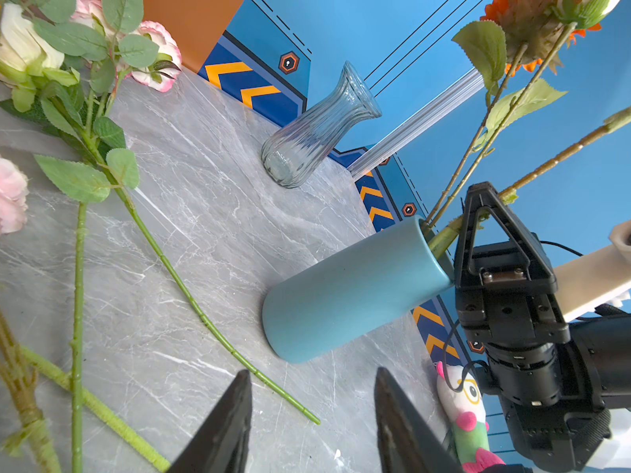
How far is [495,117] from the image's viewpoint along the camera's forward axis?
26.2 centimetres

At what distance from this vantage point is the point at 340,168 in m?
0.852

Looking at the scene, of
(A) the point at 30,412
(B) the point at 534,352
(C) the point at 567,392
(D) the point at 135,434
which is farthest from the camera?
(C) the point at 567,392

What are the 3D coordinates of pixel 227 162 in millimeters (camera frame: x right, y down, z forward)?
(-143, -112, 426)

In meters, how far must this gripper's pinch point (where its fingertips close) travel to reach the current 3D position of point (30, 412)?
0.166

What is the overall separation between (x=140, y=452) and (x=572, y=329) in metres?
0.368

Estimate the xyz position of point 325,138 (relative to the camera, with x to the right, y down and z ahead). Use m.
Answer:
(0.018, -0.159, 0.457)

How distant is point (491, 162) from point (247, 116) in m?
0.653

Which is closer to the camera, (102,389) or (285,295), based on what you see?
(102,389)

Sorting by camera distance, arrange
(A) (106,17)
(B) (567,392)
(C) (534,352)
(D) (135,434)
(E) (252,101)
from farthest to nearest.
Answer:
(E) (252,101) > (A) (106,17) > (B) (567,392) > (C) (534,352) > (D) (135,434)

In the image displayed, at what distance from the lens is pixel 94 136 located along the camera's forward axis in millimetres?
249

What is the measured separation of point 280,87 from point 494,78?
1.479ft

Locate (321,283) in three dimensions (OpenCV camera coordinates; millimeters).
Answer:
(6, 48, 288)

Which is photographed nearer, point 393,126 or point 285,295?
point 285,295

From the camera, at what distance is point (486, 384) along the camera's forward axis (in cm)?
28.4

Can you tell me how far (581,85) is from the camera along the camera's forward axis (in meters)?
0.633

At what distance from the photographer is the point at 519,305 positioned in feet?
0.671

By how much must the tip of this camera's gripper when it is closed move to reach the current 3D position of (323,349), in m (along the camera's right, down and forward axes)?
(0.010, 0.072, 0.213)

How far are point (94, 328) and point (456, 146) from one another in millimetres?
889

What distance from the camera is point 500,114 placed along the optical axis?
0.261 metres

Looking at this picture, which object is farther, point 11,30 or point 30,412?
point 11,30

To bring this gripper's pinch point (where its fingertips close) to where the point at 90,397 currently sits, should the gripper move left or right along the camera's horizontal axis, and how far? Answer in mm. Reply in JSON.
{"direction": "left", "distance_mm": 153}

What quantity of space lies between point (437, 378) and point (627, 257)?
541 mm

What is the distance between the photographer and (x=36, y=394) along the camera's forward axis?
172 mm

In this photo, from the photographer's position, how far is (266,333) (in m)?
0.321

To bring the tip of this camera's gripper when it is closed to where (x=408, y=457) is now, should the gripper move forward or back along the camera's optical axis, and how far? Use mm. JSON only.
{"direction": "back", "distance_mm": 28}

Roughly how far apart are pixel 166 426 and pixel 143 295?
105 mm
